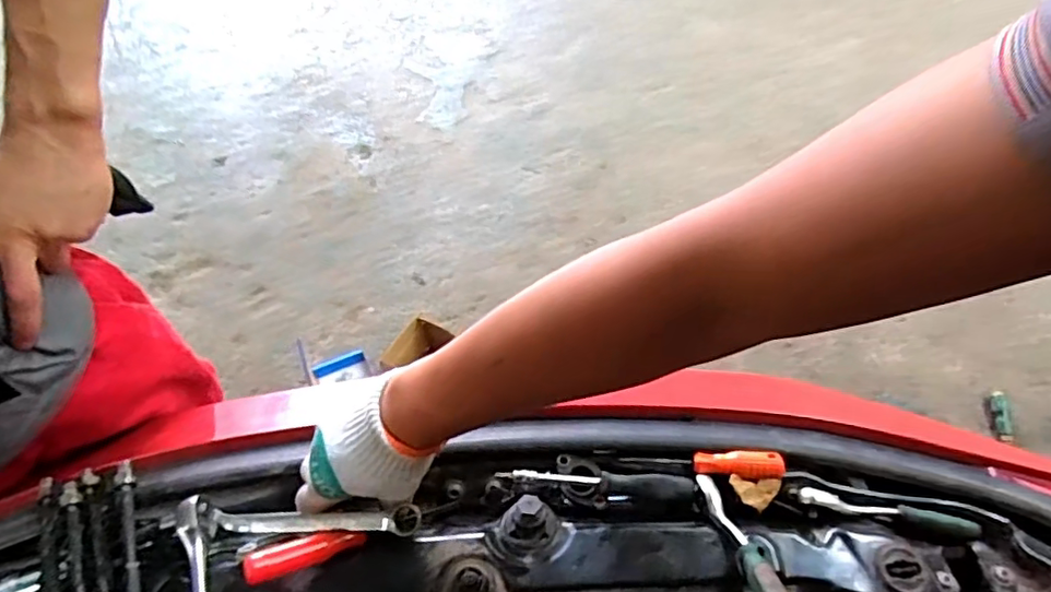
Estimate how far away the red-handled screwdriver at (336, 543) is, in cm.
51.7
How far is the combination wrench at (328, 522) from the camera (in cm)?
52.5
